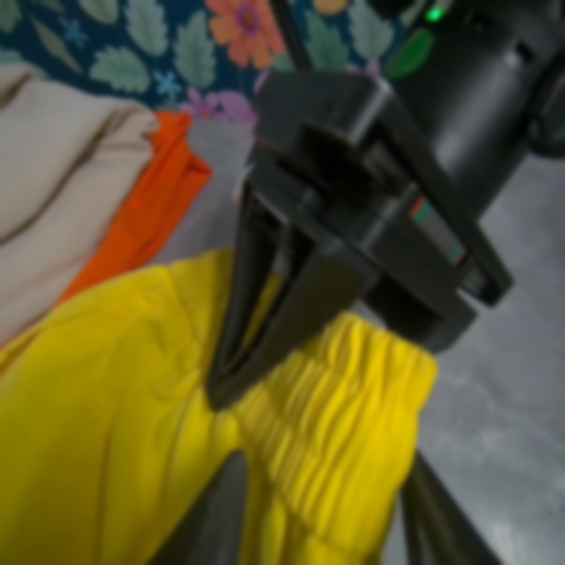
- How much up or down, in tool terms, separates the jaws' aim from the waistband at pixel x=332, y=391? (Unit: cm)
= 2.2 up
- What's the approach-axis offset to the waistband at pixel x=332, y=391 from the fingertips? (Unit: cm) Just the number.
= 0.7
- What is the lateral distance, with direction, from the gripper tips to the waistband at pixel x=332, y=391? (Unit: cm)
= 0.3 right
